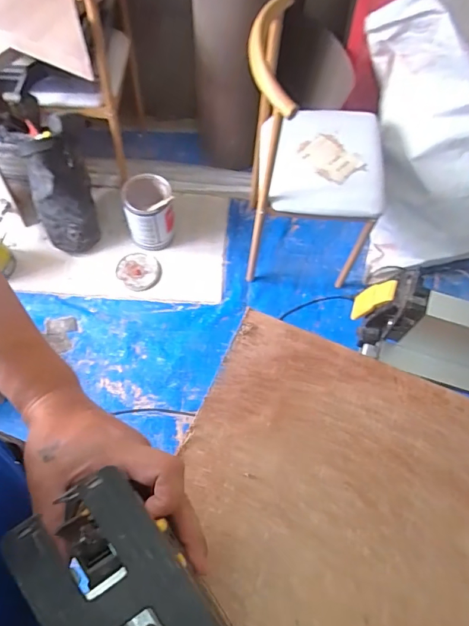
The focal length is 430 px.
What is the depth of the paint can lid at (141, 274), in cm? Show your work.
Edges: (115, 271), (162, 271)
Physical size ≈ 17.0 cm
Size in the image = 162 - 115 = 47 px
Depth = focal length × physical size / size in the image = 430 × 17.0 / 47 = 155.5 cm
